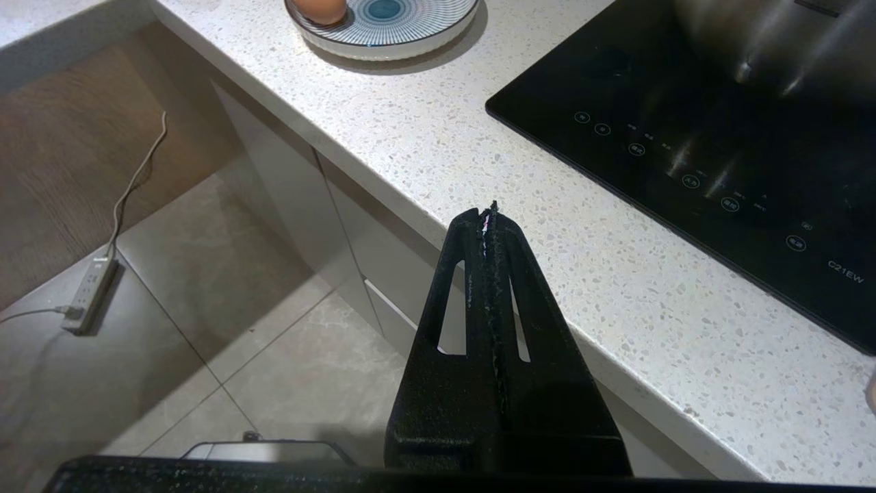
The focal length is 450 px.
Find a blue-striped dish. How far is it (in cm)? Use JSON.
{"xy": [391, 29], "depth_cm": 40.2}
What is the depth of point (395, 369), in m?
1.073
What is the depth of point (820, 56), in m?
0.338
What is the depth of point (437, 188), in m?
0.321
